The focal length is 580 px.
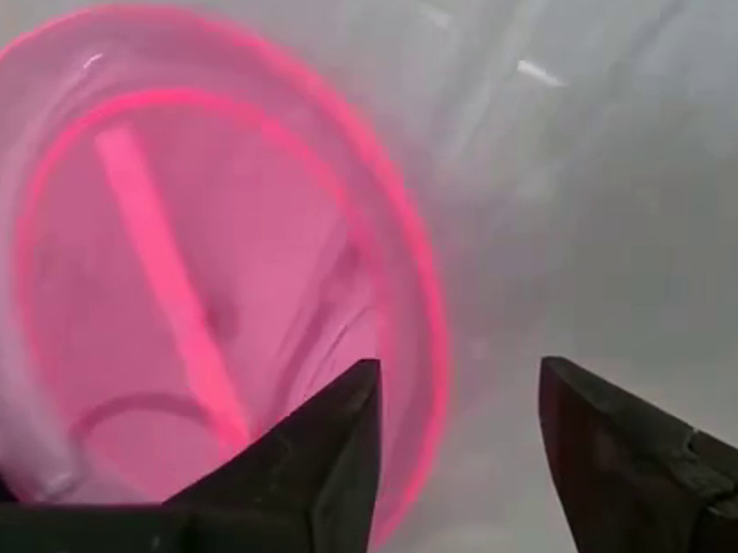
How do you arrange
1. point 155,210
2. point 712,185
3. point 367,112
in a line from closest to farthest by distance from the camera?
point 712,185 → point 367,112 → point 155,210

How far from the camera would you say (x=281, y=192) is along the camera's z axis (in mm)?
143

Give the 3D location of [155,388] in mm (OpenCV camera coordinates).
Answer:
(-61, 33, 170)

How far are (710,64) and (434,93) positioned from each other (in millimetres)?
55

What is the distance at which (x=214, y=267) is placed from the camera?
0.504ft

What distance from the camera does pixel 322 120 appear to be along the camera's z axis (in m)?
0.137

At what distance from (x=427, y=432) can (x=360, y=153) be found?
2.76 inches

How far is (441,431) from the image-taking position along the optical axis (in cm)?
14.1

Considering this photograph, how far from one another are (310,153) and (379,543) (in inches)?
4.09

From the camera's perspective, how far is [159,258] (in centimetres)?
16.1

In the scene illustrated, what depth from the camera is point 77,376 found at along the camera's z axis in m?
0.181

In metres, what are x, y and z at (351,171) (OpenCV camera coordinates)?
(-0.004, -0.025, 0.137)

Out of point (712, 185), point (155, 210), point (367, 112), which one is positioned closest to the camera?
point (712, 185)

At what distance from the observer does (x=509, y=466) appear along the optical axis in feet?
0.449

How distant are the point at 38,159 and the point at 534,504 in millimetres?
164

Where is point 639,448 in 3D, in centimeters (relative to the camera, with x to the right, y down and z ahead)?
(3.2, 2.0, 6.5)

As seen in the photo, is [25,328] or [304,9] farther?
[25,328]

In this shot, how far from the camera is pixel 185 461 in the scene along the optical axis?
0.564 feet

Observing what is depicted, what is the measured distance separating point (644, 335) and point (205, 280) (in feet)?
0.358

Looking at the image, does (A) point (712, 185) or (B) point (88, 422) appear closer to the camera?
(A) point (712, 185)

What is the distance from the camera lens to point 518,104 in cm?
12.1

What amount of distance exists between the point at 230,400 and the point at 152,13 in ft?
0.335

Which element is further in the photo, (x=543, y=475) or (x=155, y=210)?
(x=155, y=210)
